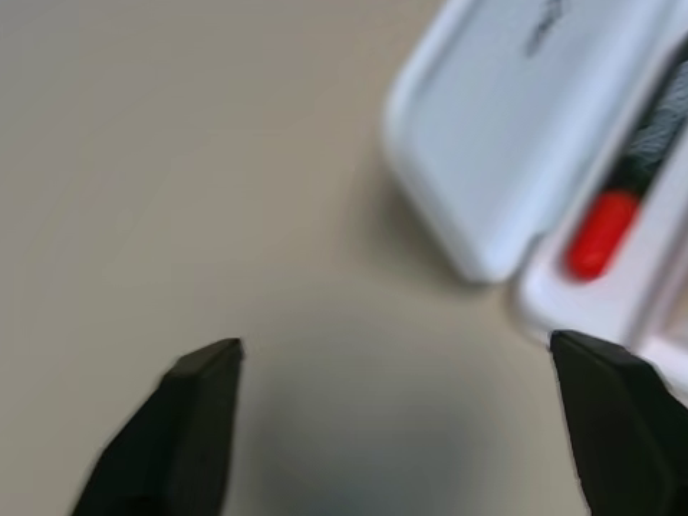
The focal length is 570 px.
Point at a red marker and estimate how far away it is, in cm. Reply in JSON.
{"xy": [678, 95], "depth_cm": 22.0}
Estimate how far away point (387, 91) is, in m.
0.251
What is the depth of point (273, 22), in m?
0.272
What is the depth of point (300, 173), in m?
0.244
